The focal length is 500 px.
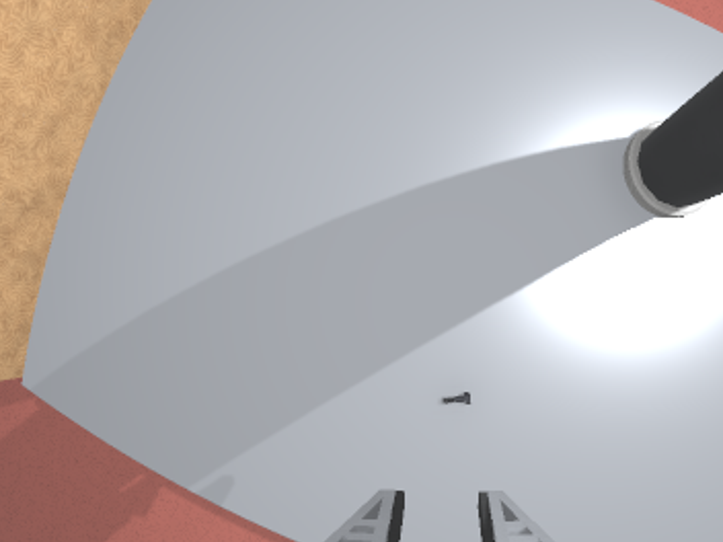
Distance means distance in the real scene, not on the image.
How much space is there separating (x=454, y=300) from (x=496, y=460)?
5.74 inches

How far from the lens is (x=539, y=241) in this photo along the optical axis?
404 millimetres

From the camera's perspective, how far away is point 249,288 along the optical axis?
1.477ft

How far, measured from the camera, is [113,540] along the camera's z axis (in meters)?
1.26

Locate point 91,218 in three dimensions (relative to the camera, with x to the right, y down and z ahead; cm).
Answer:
(-29.8, -5.8, 49.2)

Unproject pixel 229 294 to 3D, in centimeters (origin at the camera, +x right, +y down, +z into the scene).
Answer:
(-12.4, 2.1, 45.4)

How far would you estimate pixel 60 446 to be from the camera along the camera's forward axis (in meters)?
1.31

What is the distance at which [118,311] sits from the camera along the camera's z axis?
478 millimetres

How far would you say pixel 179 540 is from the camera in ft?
3.99

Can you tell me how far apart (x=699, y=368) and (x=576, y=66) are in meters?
0.30

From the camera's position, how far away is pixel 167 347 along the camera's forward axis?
18.26 inches

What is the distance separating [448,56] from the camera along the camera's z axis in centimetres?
42.9

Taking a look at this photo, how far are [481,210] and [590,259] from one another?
104mm

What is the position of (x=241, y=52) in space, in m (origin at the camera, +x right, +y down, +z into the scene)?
(-0.128, -0.222, 0.470)

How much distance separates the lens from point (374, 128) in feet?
1.44
